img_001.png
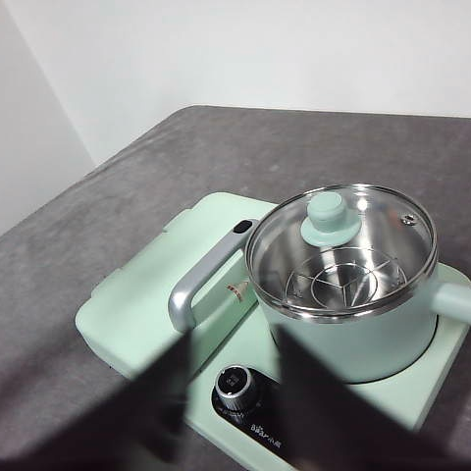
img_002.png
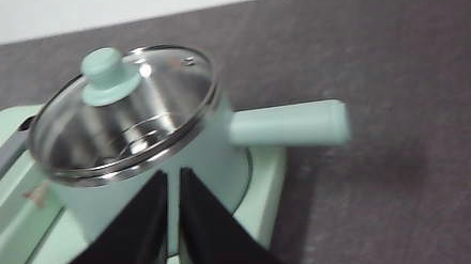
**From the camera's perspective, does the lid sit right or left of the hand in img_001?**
right

